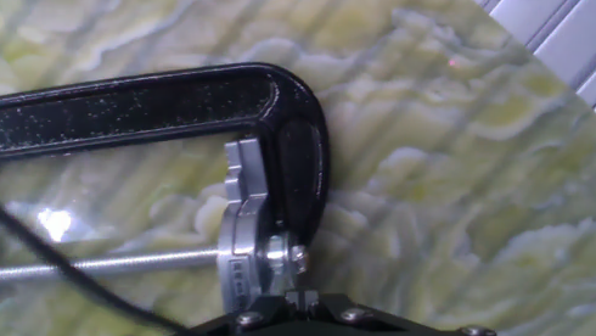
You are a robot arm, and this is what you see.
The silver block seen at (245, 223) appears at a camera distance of 32 cm.
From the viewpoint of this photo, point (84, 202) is 40 cm away.
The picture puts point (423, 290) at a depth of 40 cm.
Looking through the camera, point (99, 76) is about 38 cm away.
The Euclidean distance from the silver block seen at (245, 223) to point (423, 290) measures 15 cm.
